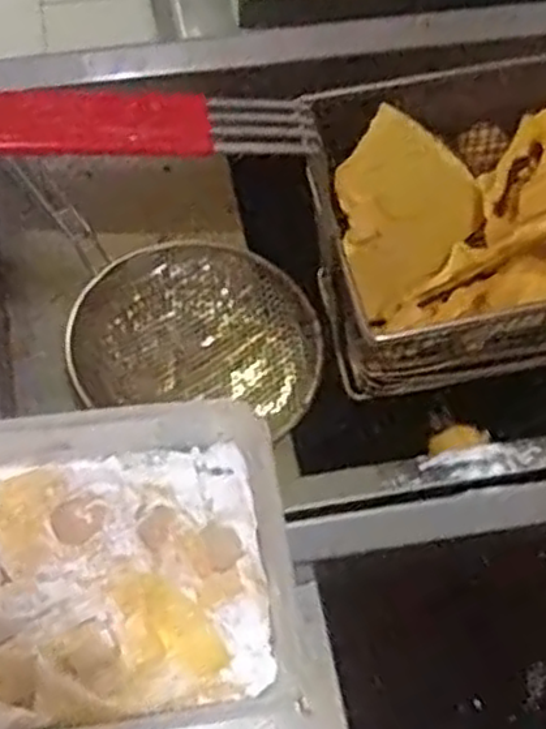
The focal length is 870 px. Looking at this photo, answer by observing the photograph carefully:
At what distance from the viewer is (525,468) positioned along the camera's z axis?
0.576 meters

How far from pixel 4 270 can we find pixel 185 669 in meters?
0.341

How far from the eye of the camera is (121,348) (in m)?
0.672

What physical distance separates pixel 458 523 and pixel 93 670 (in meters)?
0.241

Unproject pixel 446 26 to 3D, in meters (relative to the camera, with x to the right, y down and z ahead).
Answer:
(0.145, -0.284, 0.740)

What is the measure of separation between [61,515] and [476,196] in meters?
0.333

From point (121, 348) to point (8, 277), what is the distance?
0.103 m

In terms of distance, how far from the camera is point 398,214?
0.573 meters

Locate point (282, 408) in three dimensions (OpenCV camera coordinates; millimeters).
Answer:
(6, 32, 640)

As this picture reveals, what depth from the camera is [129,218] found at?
76.0 centimetres

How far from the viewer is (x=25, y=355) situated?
0.655m

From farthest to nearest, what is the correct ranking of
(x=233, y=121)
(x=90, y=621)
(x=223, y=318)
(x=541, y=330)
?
1. (x=223, y=318)
2. (x=541, y=330)
3. (x=90, y=621)
4. (x=233, y=121)

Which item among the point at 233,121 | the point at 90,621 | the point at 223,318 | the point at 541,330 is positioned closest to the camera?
the point at 233,121

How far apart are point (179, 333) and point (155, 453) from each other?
16.4cm

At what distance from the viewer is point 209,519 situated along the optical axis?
1.707 feet

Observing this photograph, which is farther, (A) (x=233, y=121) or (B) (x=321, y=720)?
(B) (x=321, y=720)

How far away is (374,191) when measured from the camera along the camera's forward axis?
556mm

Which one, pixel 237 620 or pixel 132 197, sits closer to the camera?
pixel 237 620

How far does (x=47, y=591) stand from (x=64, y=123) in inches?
10.70

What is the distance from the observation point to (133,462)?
1.762ft

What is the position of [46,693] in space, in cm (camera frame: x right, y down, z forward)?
(-12.2, 17.6, 46.6)

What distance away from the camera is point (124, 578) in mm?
502

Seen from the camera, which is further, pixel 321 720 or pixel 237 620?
pixel 321 720
